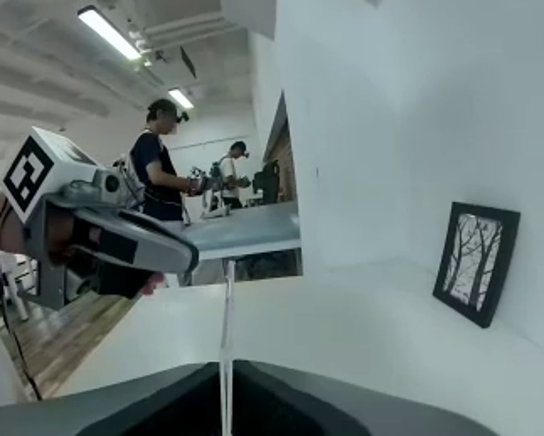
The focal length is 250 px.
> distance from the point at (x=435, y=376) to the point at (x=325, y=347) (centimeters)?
13.7 cm
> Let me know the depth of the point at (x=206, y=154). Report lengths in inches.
168.7 in
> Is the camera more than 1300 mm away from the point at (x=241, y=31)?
yes
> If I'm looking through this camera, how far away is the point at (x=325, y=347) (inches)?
12.3 in
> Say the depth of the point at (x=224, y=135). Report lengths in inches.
169.5 in
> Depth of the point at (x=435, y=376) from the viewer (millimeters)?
235 mm
